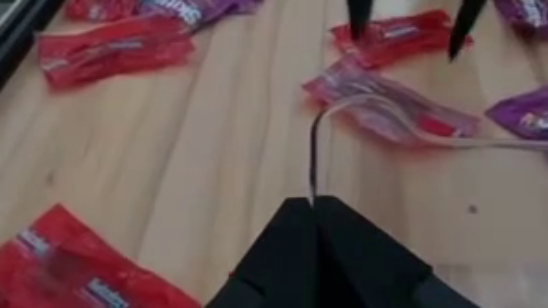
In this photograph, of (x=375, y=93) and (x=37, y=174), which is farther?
(x=375, y=93)

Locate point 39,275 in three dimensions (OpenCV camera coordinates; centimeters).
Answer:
(-11.7, 6.0, 29.5)

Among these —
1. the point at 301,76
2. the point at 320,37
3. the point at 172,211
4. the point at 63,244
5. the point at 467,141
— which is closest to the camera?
the point at 63,244

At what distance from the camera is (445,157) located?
1.278 feet

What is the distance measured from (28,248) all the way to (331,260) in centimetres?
26.4

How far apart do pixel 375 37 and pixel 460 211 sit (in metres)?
0.172

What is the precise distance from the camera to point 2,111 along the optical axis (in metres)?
0.388

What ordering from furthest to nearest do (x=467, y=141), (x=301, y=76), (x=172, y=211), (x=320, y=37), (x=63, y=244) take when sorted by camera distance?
(x=320, y=37) > (x=301, y=76) > (x=467, y=141) > (x=172, y=211) > (x=63, y=244)

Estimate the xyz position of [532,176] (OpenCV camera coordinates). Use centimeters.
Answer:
(16.2, 1.4, 38.3)

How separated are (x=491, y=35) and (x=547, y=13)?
5.3cm

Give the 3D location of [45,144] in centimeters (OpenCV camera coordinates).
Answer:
(-14.4, -0.6, 37.0)

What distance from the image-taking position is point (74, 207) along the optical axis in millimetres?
336

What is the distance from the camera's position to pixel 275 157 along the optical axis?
37.8cm

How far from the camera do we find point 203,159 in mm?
371

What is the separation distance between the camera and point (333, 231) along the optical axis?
0.295 ft

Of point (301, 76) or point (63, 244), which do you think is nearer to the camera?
point (63, 244)

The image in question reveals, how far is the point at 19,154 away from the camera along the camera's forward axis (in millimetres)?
363

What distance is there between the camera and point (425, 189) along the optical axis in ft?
1.207

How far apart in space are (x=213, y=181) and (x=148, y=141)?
2.14 inches

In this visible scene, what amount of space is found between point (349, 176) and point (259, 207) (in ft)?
0.203

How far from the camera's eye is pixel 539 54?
0.484m

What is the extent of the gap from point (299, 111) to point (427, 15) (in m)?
0.171

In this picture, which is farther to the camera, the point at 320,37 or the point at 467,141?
the point at 320,37
